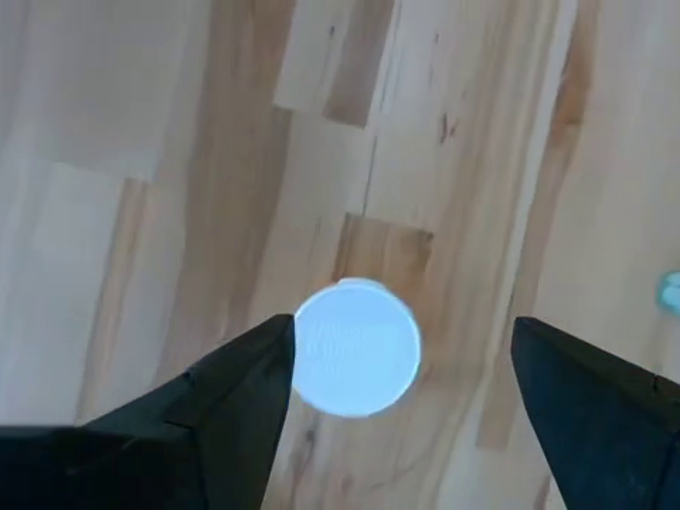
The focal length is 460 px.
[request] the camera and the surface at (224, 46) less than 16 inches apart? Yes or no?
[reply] yes
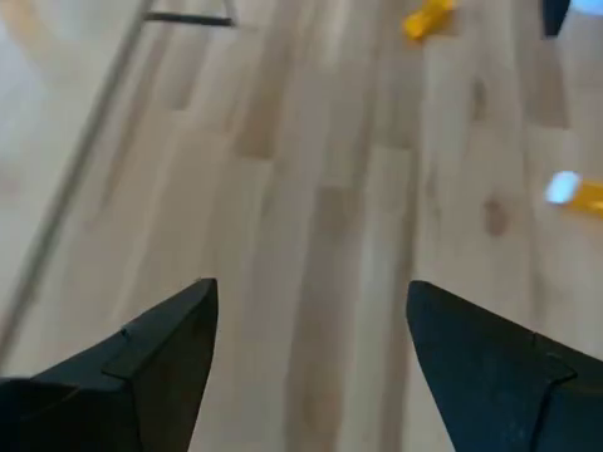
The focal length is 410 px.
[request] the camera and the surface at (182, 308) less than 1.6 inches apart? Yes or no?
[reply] no
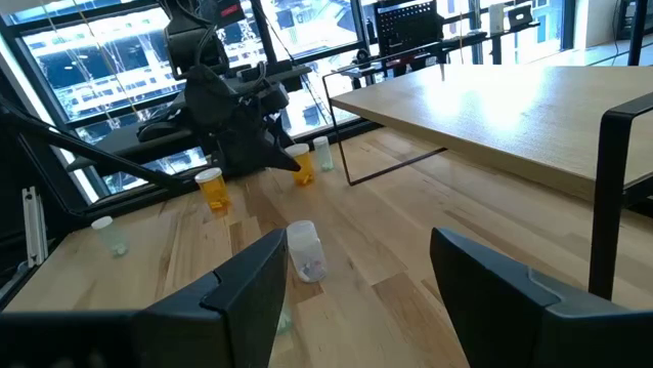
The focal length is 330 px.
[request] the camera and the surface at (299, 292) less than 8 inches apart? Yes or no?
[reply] no
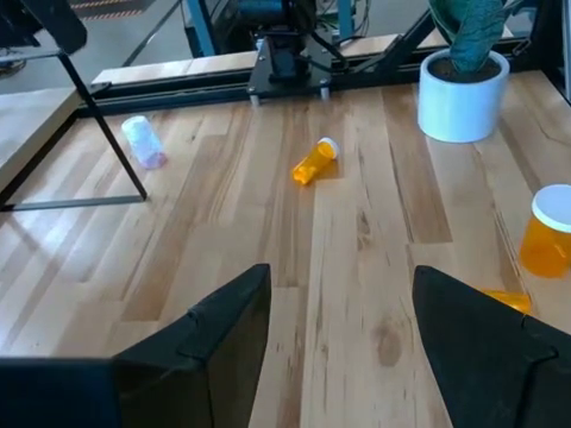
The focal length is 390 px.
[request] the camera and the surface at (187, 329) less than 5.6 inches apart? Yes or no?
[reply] yes
